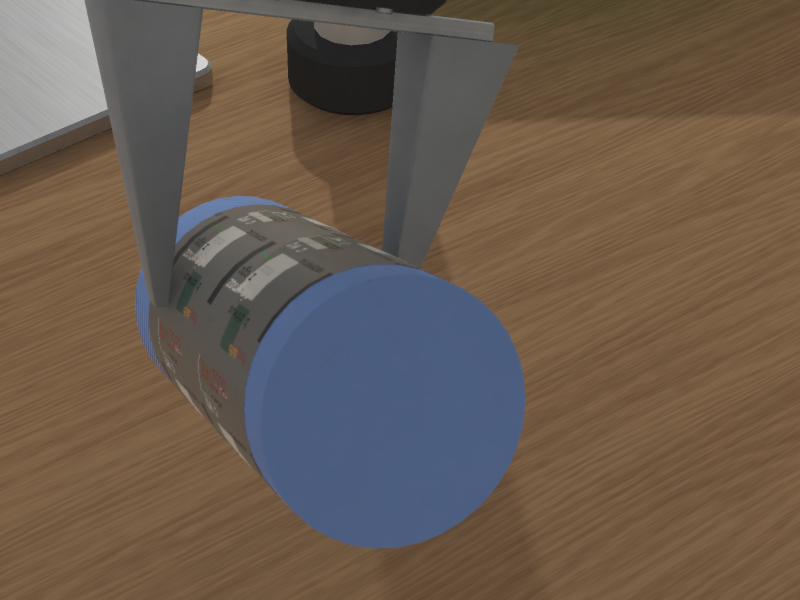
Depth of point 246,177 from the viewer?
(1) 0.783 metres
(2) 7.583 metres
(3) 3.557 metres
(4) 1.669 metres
(1)
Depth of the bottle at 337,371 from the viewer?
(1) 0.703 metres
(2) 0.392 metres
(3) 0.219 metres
(2)
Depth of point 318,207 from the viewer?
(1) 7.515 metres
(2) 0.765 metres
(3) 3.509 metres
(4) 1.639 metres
(2)
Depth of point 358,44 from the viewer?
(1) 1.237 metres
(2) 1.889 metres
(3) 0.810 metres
(3)
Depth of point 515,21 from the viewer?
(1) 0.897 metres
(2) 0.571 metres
(1)
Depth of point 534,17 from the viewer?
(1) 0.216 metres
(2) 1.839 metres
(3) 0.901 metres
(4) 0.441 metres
(3)
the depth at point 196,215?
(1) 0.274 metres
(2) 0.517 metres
(2)
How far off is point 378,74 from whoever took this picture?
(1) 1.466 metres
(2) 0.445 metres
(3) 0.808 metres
(3)
